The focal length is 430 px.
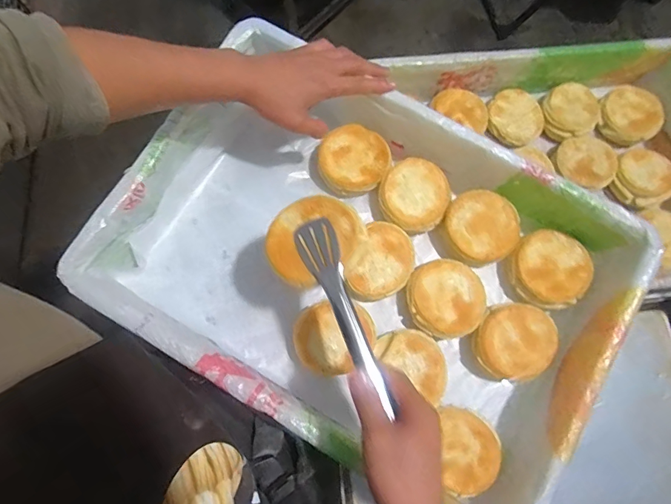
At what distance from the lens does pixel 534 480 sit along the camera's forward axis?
0.458m

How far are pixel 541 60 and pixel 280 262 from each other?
58.4 centimetres

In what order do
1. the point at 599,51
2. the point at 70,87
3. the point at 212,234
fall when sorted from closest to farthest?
the point at 70,87
the point at 212,234
the point at 599,51

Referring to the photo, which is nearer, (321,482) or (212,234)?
(321,482)

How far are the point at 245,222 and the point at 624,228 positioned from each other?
1.611ft

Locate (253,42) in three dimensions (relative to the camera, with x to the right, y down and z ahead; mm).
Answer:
(-111, -282, 575)

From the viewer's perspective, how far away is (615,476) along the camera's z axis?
677 mm

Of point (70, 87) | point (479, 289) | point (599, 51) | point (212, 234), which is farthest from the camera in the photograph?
point (599, 51)

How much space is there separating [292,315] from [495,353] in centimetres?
27.1

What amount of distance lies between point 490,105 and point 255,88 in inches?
18.98

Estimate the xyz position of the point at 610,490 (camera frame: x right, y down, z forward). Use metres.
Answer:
(0.438, 0.379, 0.672)

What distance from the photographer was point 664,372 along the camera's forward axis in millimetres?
705

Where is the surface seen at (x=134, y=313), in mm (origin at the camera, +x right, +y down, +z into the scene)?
(-226, 69, 481)

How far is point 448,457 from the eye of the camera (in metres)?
0.519

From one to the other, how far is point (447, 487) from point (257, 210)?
43.8cm

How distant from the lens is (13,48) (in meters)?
0.324

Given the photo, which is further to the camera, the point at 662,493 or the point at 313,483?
the point at 662,493

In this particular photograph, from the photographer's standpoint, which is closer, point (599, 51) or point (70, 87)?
point (70, 87)

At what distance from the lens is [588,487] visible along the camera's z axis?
67.8 centimetres

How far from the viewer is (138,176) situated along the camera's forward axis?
20.64 inches

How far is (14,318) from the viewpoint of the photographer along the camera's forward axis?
9.75 inches

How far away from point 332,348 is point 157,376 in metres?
0.271

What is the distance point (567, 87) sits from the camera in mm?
765
